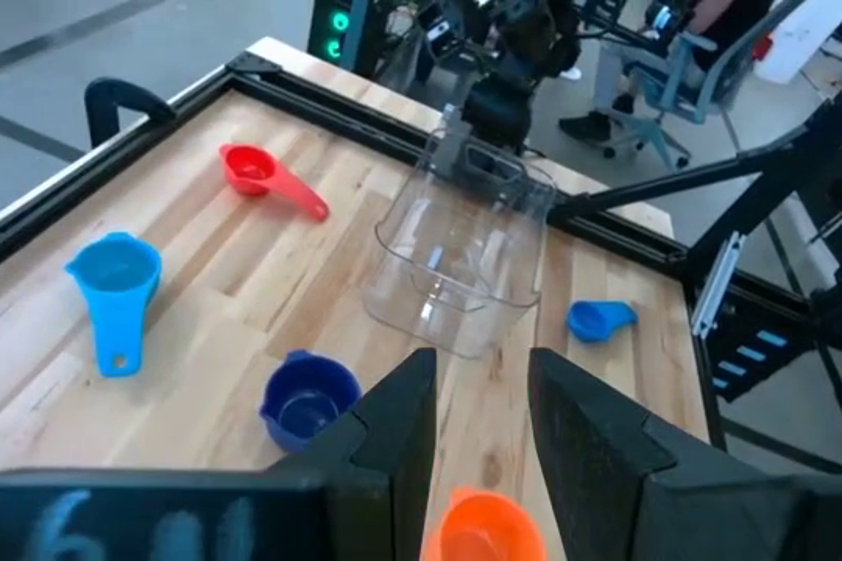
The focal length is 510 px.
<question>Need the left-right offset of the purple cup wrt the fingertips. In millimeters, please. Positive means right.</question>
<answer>-126</answer>
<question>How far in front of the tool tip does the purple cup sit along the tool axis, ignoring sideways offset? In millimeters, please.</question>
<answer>290</answer>
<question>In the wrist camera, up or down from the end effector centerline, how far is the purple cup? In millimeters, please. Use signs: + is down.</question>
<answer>183</answer>
